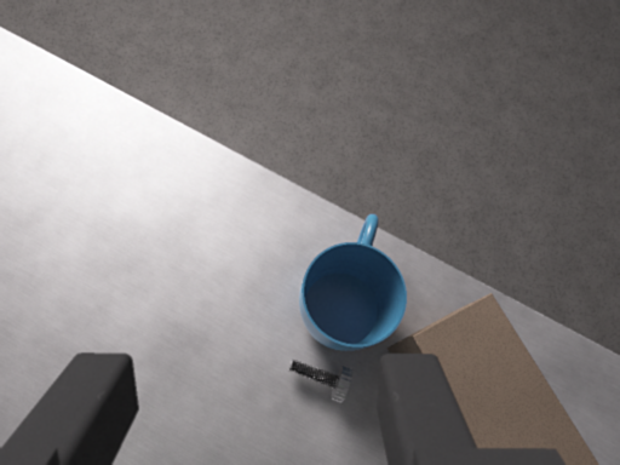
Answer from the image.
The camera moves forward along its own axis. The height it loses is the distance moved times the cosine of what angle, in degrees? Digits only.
21

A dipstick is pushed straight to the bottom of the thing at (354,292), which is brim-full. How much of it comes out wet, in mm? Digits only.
67

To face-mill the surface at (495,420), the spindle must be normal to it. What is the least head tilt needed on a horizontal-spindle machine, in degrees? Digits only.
90

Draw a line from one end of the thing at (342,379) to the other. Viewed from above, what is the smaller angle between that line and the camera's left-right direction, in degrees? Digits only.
20

